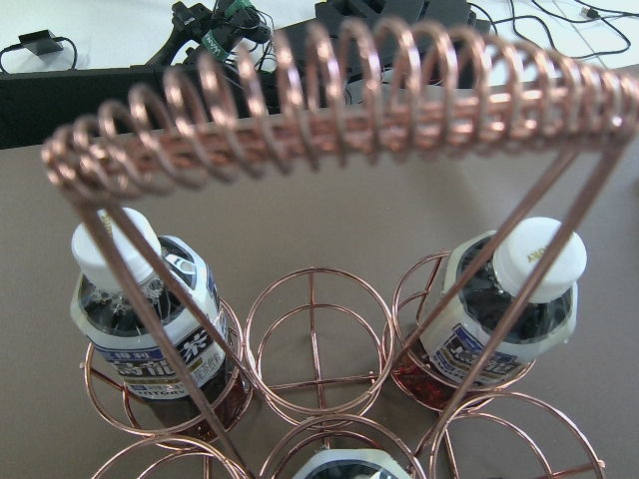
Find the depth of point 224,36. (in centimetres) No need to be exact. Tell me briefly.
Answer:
Depth: 60 cm.
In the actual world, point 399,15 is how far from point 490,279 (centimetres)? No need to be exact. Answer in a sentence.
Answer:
That's roughly 49 cm.
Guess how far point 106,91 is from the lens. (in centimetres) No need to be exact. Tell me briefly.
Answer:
Close to 50 cm.
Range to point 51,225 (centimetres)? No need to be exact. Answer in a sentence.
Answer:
I'd say 44 cm.
